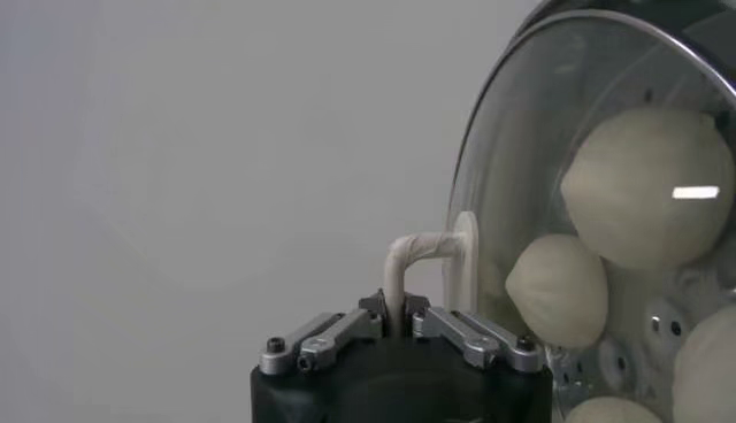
Input: From the camera's point of view, which is nearer: the surface at (434, 397) or the surface at (237, 102)?
Output: the surface at (434, 397)
Input: Guess how far the surface at (53, 228) is from the lens. No need to be exact.
Output: roughly 0.48 metres
Input: How far is the surface at (75, 71) to the surface at (237, 102)? No need to be exact.
Output: roughly 0.21 metres
Input: Compute the depth of the surface at (419, 117) in camera coordinates. No need to be exact.
Output: roughly 0.50 metres
Input: Give me the depth of the surface at (63, 244). No need to be exact.
Output: roughly 0.48 metres
